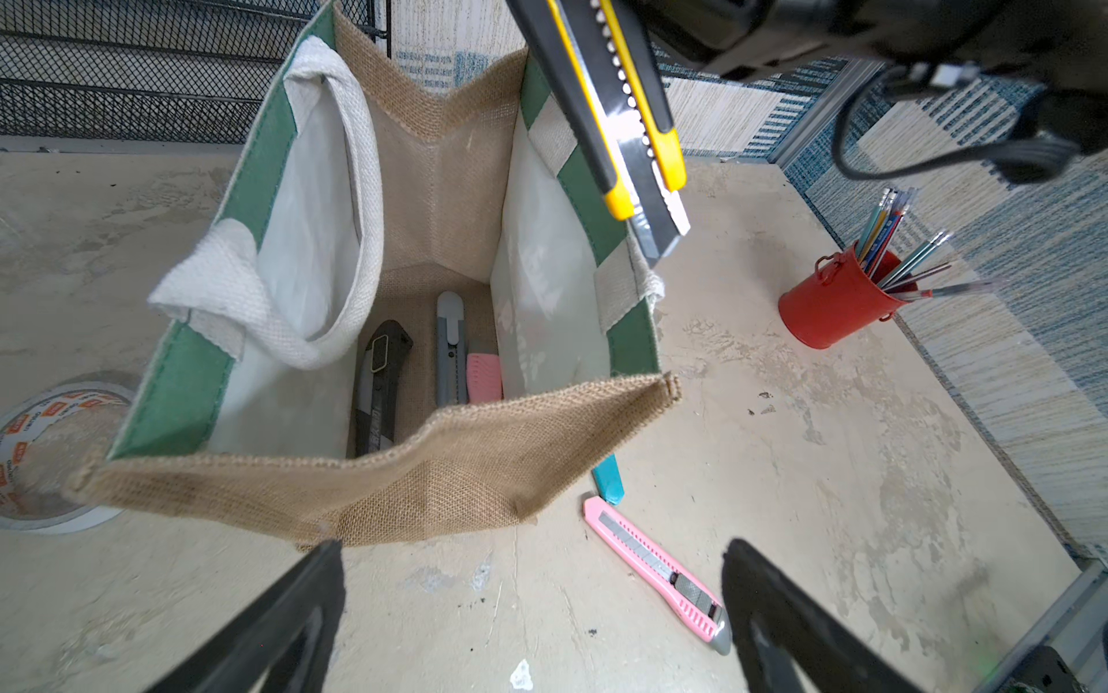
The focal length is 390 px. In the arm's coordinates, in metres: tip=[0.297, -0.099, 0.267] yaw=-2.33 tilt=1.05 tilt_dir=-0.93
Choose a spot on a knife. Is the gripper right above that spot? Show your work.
Knife: pixel (617, 119)
Spot straight below the gripper: (448, 584)
Offset right in the picture ≈ 0.016 m
Offset up in the picture ≈ 0.114 m
Picture right, in the arm's axes = (cos(yaw), sin(yaw)) = (cos(-2.33), sin(-2.33)) = (-0.688, -0.725)
Picture up, in the arm's axes = (-sin(yaw), cos(yaw)) = (0.725, -0.688)
Move = offset right × picture right + offset up × picture up = 0.016 × (-0.688, -0.725) + 0.114 × (0.725, -0.688) = (0.072, -0.090) m
Goal = tip + move = (0.297, -0.099) + (0.072, -0.090) = (0.369, -0.189) m
Length of the move = √(0.072² + (-0.090)²) = 0.115 m
Lined up (within 0.02 m)? 0.115 ≥ 0.02, so no
